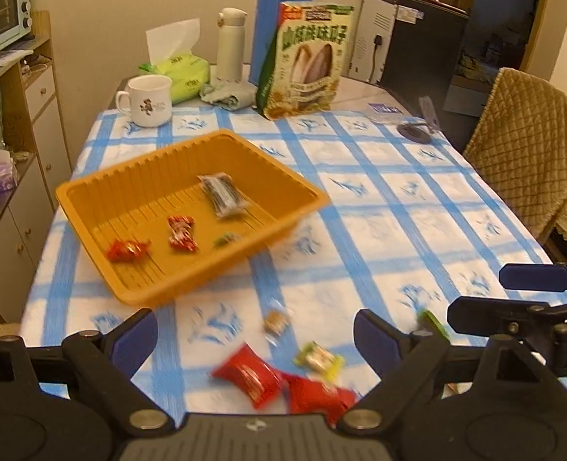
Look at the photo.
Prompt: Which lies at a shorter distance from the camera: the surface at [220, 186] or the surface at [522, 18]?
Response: the surface at [220, 186]

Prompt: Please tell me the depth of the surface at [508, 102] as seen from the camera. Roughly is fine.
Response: 95 centimetres

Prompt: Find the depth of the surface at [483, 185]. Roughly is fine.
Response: 68 centimetres

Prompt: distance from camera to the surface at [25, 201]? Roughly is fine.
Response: 99 centimetres

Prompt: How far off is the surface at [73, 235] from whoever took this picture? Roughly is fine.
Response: 42 centimetres

